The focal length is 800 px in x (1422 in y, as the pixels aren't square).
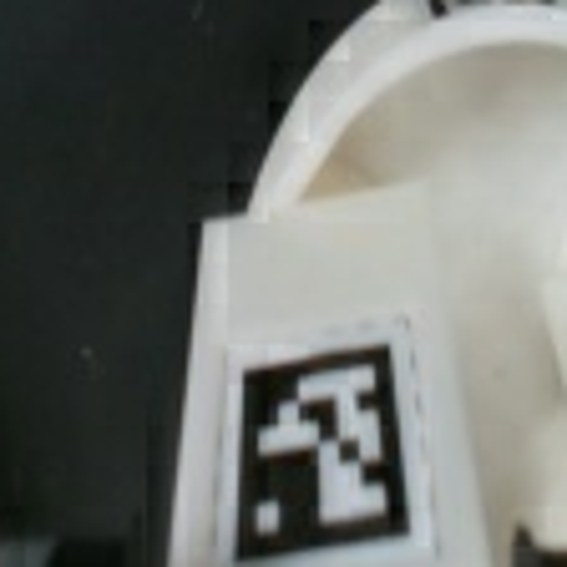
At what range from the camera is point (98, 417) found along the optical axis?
0.17 meters

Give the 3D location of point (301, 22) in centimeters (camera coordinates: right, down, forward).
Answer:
(0.3, -2.8, 15.0)

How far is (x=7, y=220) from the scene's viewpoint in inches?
6.39

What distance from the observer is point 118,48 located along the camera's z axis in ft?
0.50

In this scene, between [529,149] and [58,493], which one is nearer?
[529,149]

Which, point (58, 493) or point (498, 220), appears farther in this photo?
point (58, 493)

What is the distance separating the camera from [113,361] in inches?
6.55

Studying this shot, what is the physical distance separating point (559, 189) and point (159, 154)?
7.5 centimetres

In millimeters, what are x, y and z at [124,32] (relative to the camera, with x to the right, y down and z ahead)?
(-31, -27, 153)

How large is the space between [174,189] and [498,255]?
62 mm

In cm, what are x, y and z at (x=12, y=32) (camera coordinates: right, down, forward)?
(-5.3, -2.8, 15.5)

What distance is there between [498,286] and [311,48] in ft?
0.14

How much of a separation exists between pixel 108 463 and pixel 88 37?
0.168 ft

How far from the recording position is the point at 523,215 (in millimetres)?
144

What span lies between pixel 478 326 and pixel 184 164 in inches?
2.32

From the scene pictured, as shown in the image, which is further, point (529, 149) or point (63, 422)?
point (63, 422)

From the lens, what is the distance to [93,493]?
173 millimetres

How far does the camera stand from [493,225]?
14.5 cm

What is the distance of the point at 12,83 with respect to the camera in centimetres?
15.7

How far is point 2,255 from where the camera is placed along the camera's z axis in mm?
164

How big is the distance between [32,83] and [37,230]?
17mm
